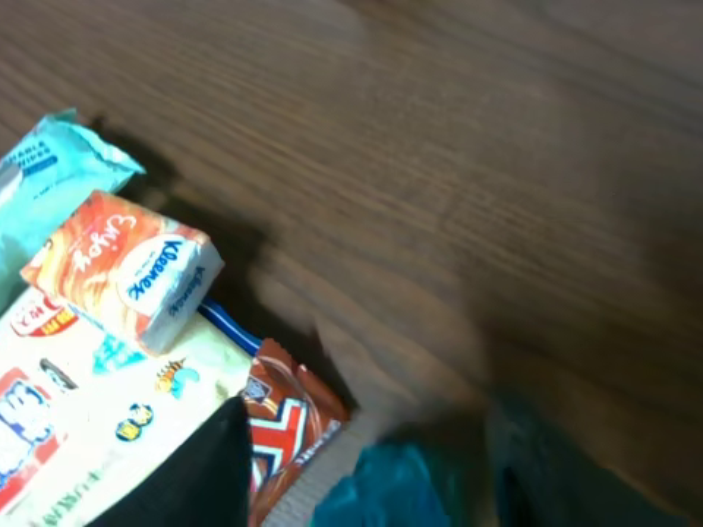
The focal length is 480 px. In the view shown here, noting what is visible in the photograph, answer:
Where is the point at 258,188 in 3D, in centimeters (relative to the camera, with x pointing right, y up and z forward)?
(-5.1, 4.1, 26.2)

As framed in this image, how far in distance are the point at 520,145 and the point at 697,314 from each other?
11.7 cm

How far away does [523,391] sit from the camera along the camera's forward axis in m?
0.22

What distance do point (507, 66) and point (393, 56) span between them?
0.217ft

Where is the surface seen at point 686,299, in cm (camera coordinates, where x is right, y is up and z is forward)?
(15.8, -1.7, 22.0)

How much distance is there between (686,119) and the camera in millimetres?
247

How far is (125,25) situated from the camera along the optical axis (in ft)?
1.02

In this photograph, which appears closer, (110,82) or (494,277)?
(494,277)

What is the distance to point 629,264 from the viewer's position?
8.97 inches

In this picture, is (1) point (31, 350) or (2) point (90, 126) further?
(2) point (90, 126)

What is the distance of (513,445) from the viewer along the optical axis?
2.92 inches

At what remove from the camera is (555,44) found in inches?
10.64

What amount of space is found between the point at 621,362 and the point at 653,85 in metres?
0.15

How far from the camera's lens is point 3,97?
0.991 ft

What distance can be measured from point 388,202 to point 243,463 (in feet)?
0.61

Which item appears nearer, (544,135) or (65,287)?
(65,287)

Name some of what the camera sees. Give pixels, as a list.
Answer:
- blurred teal packet [406, 491]

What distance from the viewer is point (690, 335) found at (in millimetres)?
215
